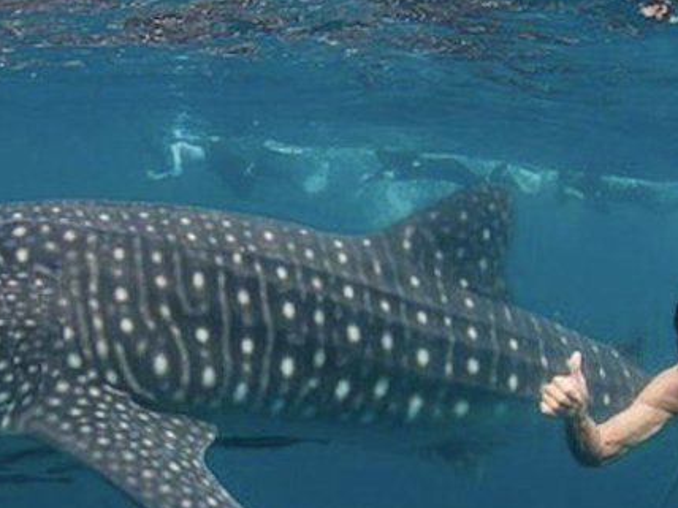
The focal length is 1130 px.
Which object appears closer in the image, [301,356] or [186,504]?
[186,504]

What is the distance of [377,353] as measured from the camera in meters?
9.26

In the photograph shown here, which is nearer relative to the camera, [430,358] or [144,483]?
[144,483]

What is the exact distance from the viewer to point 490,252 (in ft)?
33.8

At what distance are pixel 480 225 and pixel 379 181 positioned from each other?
1275 inches

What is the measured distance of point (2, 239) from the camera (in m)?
8.25

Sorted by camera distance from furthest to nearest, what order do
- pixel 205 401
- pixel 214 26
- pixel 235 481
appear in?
pixel 235 481 → pixel 214 26 → pixel 205 401

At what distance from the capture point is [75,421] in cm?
753

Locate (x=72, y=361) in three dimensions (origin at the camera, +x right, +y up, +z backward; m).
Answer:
(-1.91, -0.77, -7.95)

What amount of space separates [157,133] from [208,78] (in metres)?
12.7

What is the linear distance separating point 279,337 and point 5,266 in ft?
7.05

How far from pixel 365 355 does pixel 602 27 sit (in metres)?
8.92

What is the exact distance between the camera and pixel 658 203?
38.1 m

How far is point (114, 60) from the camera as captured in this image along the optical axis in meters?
22.5

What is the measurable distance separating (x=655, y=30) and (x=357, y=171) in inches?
979

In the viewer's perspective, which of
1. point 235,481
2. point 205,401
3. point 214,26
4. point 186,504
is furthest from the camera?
point 235,481

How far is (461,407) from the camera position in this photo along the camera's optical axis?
1004cm

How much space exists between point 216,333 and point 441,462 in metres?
3.43

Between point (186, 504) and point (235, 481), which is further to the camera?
point (235, 481)

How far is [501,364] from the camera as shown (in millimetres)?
10184

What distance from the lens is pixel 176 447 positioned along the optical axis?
764 cm

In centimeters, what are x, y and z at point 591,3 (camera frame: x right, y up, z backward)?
(320, 319, -1523)

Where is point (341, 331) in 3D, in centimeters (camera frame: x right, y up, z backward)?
(1, -62, -906)
